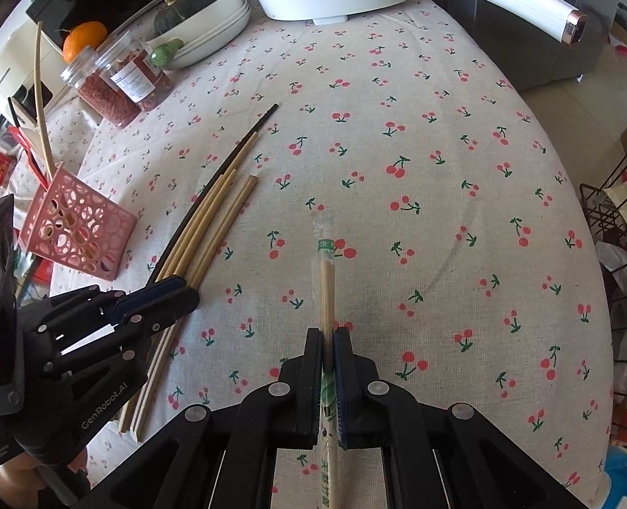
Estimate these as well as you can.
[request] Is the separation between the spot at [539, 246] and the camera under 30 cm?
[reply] yes
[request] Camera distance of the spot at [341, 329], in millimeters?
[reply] 113 mm
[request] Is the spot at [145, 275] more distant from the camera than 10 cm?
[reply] yes
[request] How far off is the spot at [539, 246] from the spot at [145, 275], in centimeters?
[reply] 28.0 cm
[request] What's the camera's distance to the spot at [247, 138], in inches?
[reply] 8.0 in
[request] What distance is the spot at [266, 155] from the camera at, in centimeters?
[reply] 19.4 cm
